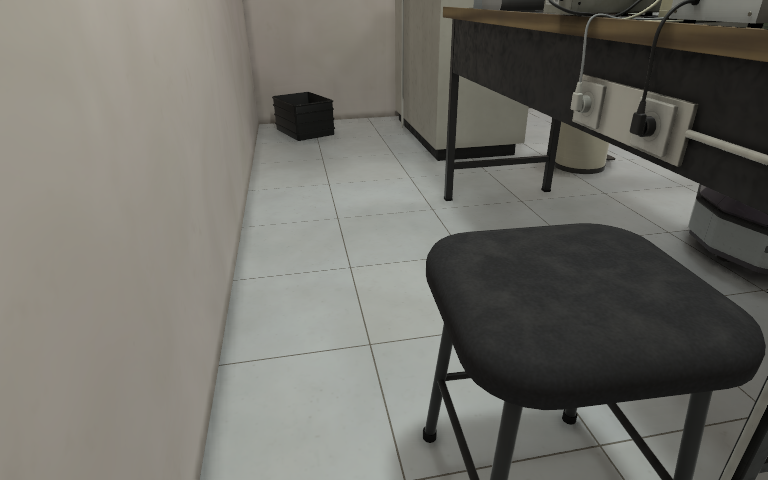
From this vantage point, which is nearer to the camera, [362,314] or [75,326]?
[75,326]

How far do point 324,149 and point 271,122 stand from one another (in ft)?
2.576

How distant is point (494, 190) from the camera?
215.6cm

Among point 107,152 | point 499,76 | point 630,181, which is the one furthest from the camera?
point 630,181

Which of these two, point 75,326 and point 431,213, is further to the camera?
point 431,213

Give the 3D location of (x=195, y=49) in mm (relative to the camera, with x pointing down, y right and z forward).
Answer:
(-514, -508, 1280)

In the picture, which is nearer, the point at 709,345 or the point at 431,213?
the point at 709,345

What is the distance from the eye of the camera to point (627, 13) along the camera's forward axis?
1.031 metres

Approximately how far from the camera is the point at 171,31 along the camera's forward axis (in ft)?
3.376

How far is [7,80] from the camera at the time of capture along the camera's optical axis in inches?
16.23

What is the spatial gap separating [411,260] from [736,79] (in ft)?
3.488

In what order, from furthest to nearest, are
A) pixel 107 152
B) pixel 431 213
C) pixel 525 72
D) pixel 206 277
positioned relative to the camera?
pixel 431 213, pixel 525 72, pixel 206 277, pixel 107 152

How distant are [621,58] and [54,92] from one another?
89.9cm

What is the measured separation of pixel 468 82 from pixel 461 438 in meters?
1.975

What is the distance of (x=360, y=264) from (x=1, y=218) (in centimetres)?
122.6

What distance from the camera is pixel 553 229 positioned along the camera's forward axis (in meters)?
0.764

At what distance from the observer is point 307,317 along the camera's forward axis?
132.9cm

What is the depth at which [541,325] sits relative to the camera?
543 millimetres

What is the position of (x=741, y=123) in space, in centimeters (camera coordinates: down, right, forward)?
(-16.3, 49.9, 66.3)

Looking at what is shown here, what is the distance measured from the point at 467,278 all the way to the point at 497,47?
1011 millimetres

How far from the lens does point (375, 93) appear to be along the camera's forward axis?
3.386 m

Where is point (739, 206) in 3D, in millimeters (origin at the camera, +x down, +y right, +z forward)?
(-102, 1087, 1452)

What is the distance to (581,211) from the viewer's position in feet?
6.357
